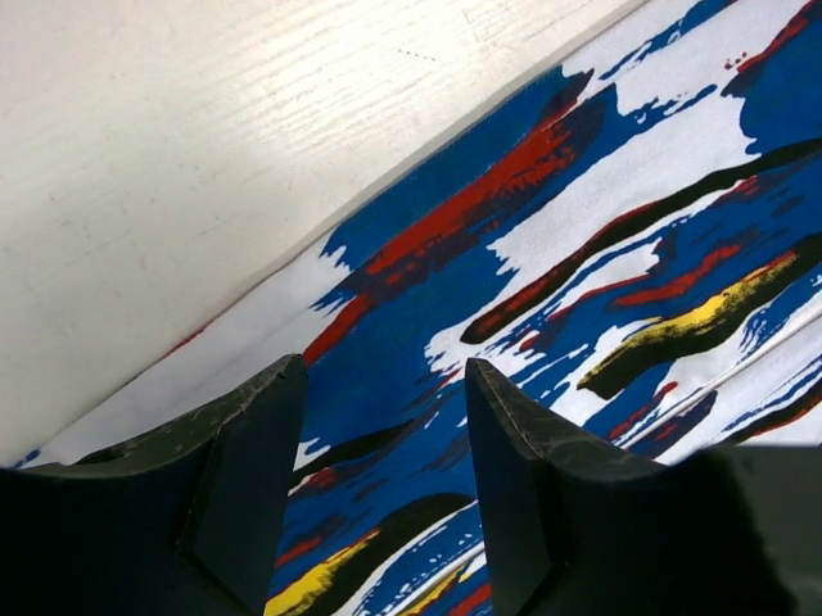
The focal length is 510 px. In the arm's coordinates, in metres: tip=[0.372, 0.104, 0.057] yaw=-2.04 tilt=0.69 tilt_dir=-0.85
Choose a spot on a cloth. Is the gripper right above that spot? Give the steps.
Cloth: at (540, 231)
Spot straight below the gripper: (356, 332)
Error right in the picture ≈ 0.074 m
Error up in the picture ≈ 0.034 m
Picture right, in the arm's axes = (cos(yaw), sin(yaw)) = (cos(-2.04), sin(-2.04)) = (-0.452, -0.892)
Picture up, in the arm's axes = (-sin(yaw), cos(yaw)) = (0.892, -0.452)
Move = error right × picture right + error up × picture up = 0.074 × (-0.452, -0.892) + 0.034 × (0.892, -0.452) = (-0.003, -0.081) m
Target = tip + move = (0.372, 0.104) + (-0.003, -0.081) = (0.369, 0.023) m
Length of the move = √((-0.003)² + (-0.081)²) = 0.081 m
Lined up (within 0.02 m)? 0.081 ≥ 0.02, so no
